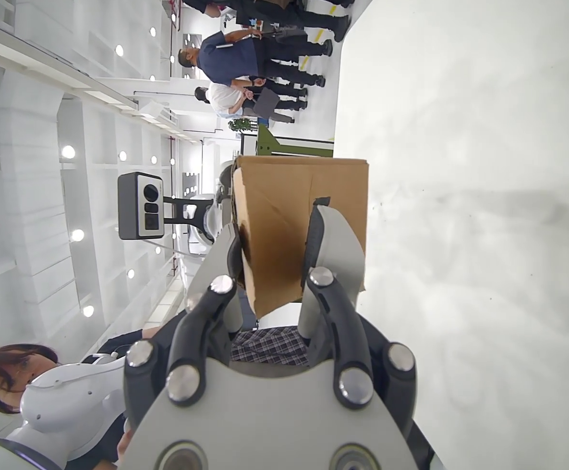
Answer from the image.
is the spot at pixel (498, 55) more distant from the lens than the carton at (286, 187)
yes

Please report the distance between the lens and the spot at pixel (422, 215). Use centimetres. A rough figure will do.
27

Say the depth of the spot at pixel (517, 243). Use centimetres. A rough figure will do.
16

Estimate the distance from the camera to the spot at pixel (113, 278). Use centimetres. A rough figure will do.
436

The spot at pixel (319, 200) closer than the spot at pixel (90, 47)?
yes

